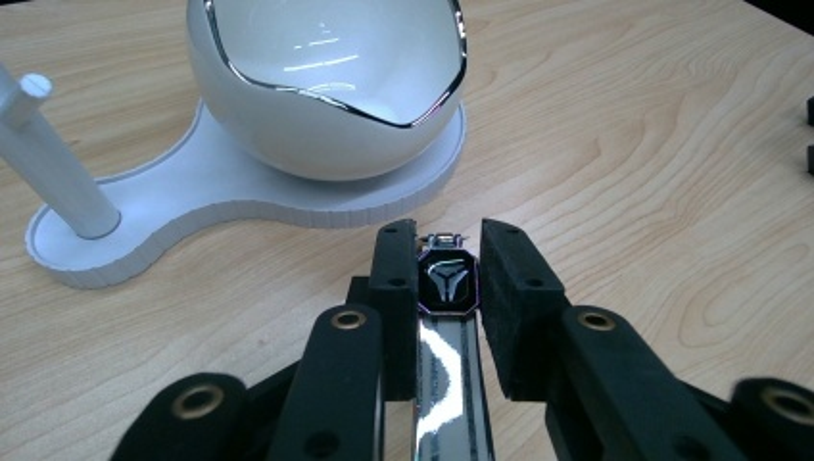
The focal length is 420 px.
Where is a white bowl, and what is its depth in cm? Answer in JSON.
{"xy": [329, 75], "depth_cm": 24.0}
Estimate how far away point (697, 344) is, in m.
0.21
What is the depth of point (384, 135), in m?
0.18
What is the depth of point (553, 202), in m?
0.26
